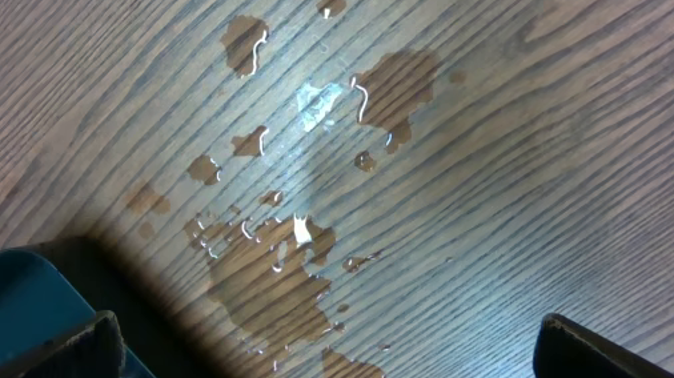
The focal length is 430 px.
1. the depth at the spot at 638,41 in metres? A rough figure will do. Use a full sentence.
The spot at 638,41 sits 0.20 m from the camera.
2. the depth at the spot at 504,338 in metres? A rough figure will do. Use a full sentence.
The spot at 504,338 sits 0.24 m from the camera.
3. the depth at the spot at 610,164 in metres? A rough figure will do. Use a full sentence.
The spot at 610,164 sits 0.21 m from the camera.
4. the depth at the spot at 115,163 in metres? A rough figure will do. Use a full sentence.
The spot at 115,163 sits 0.24 m from the camera.
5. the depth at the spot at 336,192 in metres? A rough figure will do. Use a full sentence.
The spot at 336,192 sits 0.23 m from the camera.
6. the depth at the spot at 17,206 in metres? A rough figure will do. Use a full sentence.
The spot at 17,206 sits 0.25 m from the camera.
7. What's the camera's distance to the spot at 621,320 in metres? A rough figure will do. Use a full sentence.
Relative to the camera, the spot at 621,320 sits at a depth of 0.23 m.
